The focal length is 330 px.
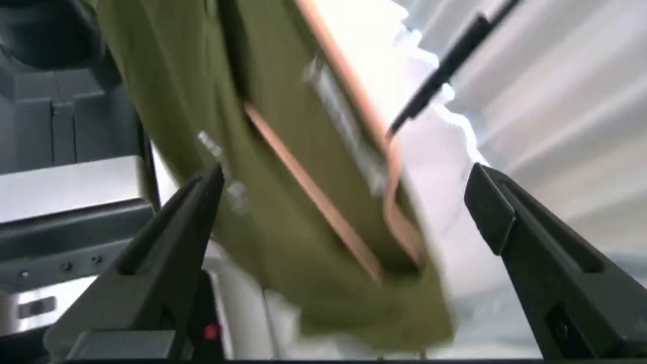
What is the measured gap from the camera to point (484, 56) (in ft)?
4.43

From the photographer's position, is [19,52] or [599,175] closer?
[19,52]

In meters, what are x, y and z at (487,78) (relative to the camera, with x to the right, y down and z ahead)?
(0.689, -0.429, 1.350)

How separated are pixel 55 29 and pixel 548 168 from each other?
1.41 meters

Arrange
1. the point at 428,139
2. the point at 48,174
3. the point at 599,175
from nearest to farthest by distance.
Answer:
1. the point at 48,174
2. the point at 599,175
3. the point at 428,139

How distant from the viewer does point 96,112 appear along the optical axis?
353 mm

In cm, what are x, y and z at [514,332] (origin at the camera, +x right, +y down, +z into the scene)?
(70.4, 55.3, 118.5)

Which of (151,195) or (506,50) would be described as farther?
(506,50)

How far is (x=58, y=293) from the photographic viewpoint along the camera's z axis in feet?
0.96

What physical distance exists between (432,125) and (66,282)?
144.3 centimetres

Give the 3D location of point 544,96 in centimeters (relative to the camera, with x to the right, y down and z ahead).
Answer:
(80.6, -30.8, 117.3)

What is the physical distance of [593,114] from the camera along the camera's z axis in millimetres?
1032

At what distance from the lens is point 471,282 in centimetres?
121.8

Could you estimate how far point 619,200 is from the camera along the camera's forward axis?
1.00 m

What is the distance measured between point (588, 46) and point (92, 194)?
1.35m

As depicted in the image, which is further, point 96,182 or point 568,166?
point 568,166

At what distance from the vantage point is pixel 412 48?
5.433ft

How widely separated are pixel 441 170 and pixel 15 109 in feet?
4.43

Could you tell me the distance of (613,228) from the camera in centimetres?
103.6

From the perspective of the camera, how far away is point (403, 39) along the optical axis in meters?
1.66

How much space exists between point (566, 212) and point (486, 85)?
58.7 cm

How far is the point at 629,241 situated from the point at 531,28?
778mm

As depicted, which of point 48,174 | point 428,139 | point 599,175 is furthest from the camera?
point 428,139
